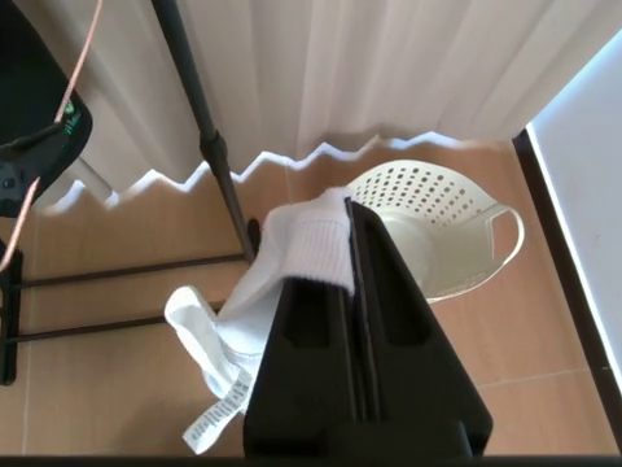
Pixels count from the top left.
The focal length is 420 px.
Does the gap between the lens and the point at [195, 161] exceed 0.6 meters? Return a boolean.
True
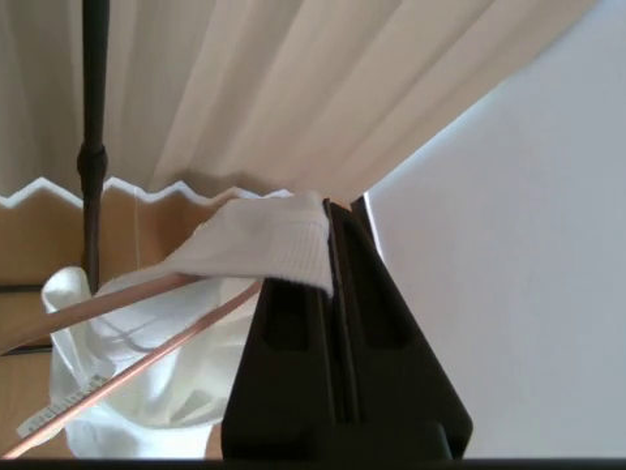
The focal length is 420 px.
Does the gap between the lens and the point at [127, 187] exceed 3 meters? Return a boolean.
False
